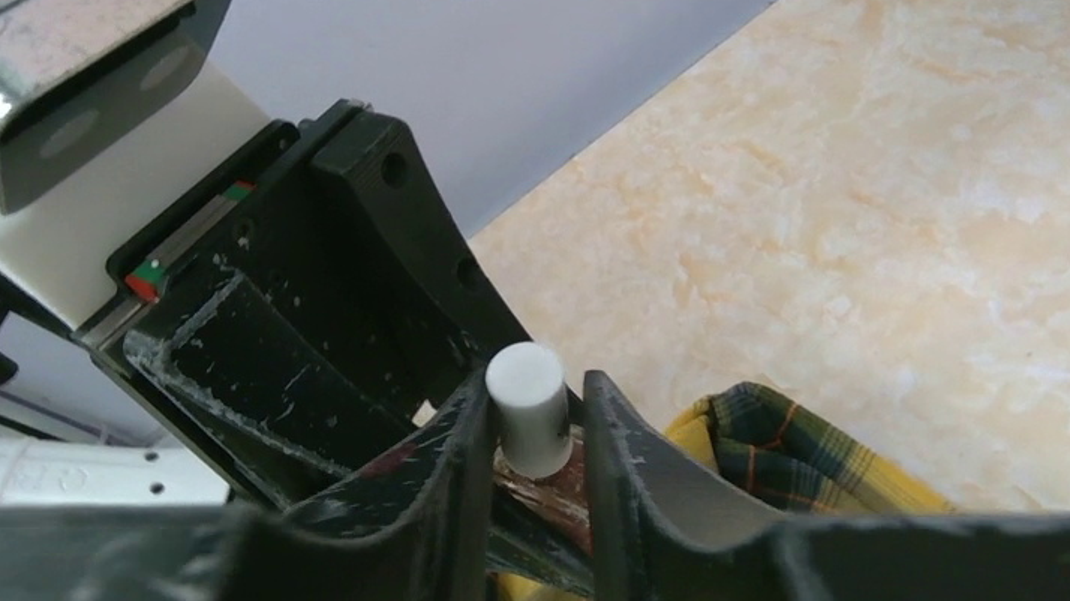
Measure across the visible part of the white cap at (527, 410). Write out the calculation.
Actual size ≈ 1.3 cm
Opposite edges: (500, 417), (566, 401)
Size in the image = √((566 − 500)² + (417 − 401)²) = 68 px
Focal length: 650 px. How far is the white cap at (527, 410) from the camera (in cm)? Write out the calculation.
Depth = focal length × actual size ÷ size in the image = 650 × 1.3 ÷ 68 = 12.4 cm
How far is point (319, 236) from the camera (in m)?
0.144
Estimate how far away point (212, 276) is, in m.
0.118
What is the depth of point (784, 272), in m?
0.467
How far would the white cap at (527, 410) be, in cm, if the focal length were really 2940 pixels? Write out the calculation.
Depth = focal length × actual size ÷ size in the image = 2940 × 1.3 ÷ 68 = 56.2 cm
